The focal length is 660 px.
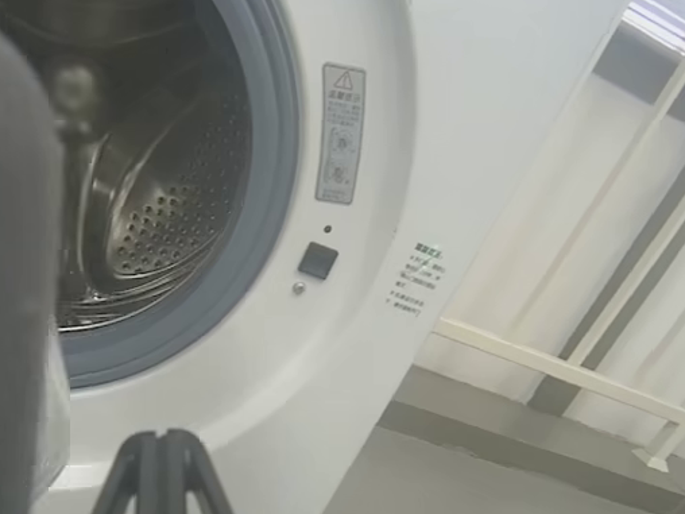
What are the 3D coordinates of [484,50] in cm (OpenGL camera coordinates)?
(7.6, 11.4, -41.9)

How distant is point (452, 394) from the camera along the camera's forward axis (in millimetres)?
1538

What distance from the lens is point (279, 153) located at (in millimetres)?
420

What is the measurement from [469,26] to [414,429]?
110.6 cm

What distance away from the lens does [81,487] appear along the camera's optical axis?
1.464ft

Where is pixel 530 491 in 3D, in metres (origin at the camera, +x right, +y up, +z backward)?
(0.359, -0.457, -1.383)

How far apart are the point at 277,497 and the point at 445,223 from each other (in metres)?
0.234

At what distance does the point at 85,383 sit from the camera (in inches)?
17.24

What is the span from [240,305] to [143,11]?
191mm

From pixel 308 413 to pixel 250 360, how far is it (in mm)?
57

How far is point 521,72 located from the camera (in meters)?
0.430

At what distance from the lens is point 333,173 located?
435mm

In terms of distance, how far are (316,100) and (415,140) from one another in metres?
0.063

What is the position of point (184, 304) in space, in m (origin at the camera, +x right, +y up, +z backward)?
(-0.102, -0.030, -0.435)

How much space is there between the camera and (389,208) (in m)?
0.445

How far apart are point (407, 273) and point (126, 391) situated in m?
0.207

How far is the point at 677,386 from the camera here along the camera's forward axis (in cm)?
150.6

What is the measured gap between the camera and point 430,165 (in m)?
0.437
